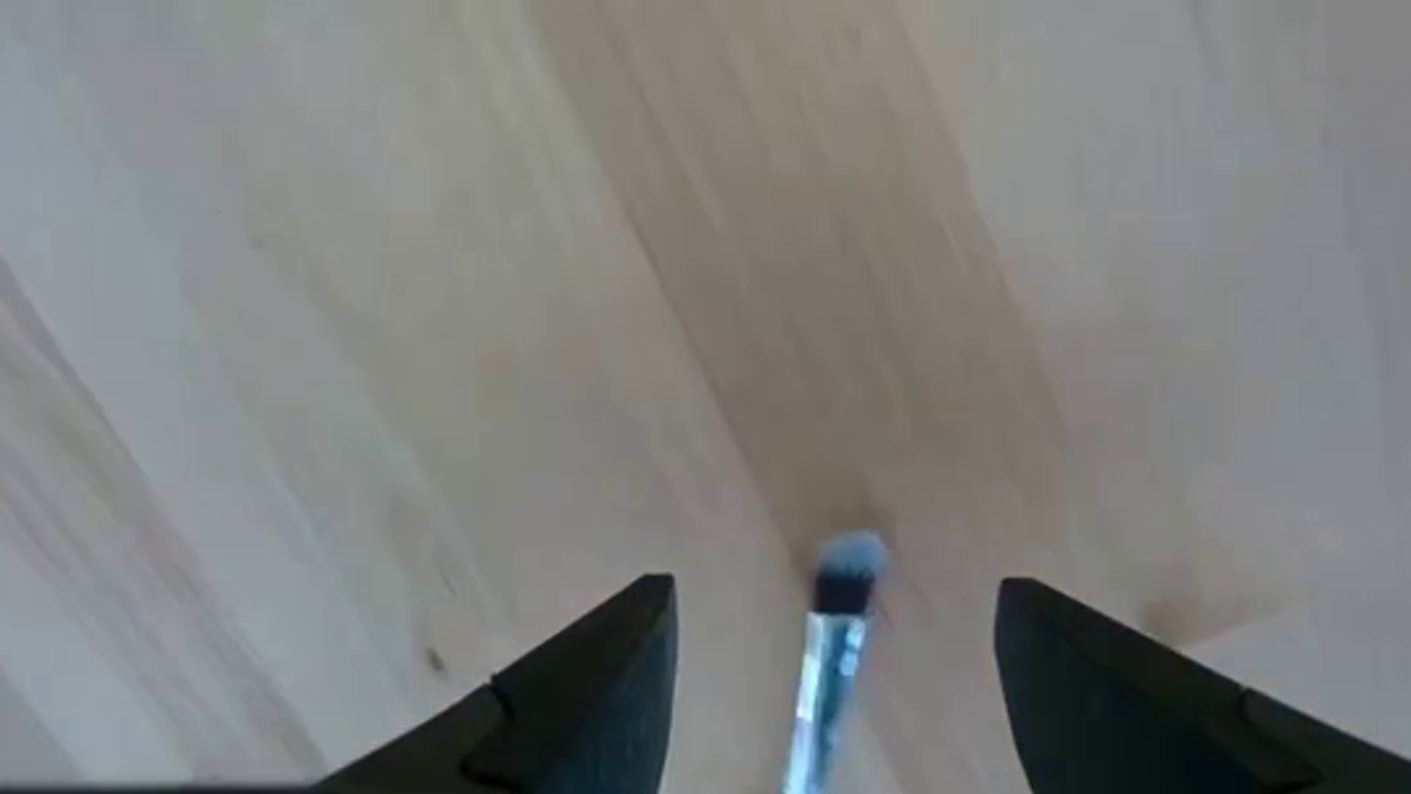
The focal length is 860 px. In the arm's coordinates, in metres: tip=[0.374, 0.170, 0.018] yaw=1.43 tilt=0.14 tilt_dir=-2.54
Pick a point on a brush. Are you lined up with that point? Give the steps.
Brush: pixel (855, 552)
Going straight down, the gripper lands at: (849, 537)
Error right in the picture: about 0.001 m
Error up in the picture: about -0.003 m
Picture right, in the arm's axes = (cos(yaw), sin(yaw)) = (cos(1.43), sin(1.43)) = (0.140, 0.990)
Picture up, in the arm's axes = (-sin(yaw), cos(yaw)) = (-0.990, 0.140)
Move = error right * picture right + error up * picture up = 0.001 * (0.140, 0.990) + (-0.003) * (-0.990, 0.140) = (0.003, 0.001) m
Goal = tip + move = (0.374, 0.170) + (0.003, 0.001) = (0.377, 0.171) m
Length of the move = sqrt(0.003^2 + 0.001^2) = 0.003 m
Lined up (within 0.02 m)? 0.003 < 0.02, so yes
